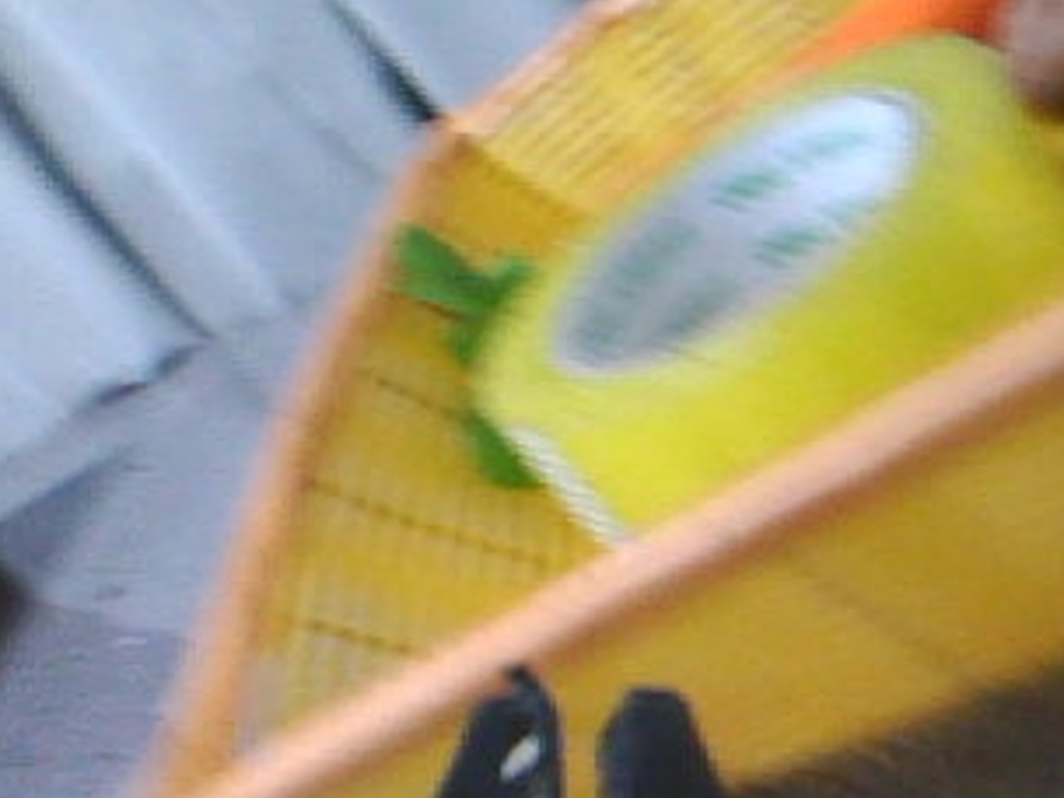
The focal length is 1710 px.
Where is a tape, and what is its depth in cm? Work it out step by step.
Location: (883, 211)
Opposite edges: (509, 435), (1033, 124)
Apparent size = sqrt((1033 - 509)^2 + (435 - 124)^2) = 609 px
Physical size ≈ 10.4 cm
Depth = focal length * physical size / apparent size = 1710 * 10.4 / 609 = 29.2 cm
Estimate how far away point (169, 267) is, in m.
0.74
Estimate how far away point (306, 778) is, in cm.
24.1
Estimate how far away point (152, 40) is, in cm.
65.1
